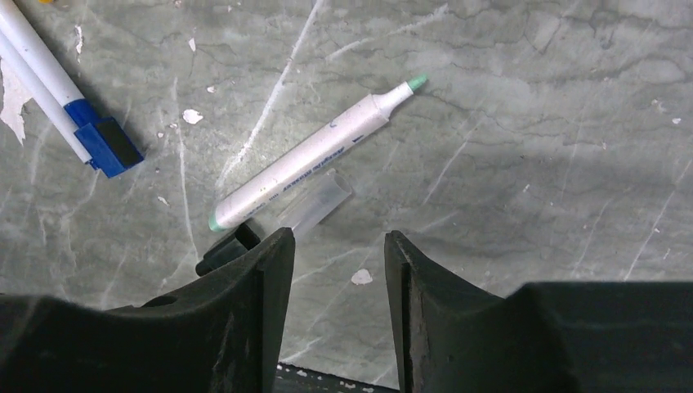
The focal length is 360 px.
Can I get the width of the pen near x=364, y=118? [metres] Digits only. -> 0.013
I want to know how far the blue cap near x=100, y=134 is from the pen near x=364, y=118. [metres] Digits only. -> 0.110
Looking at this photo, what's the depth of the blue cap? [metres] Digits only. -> 0.146
